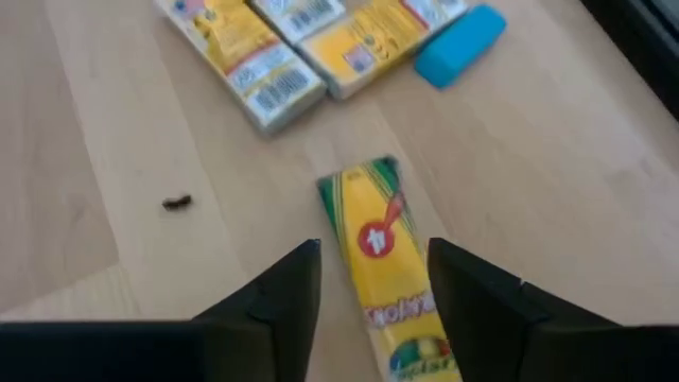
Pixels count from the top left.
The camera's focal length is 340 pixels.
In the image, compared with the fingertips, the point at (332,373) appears lower.
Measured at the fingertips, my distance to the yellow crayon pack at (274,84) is 9.8 cm.
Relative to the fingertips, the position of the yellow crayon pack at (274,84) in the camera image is higher.
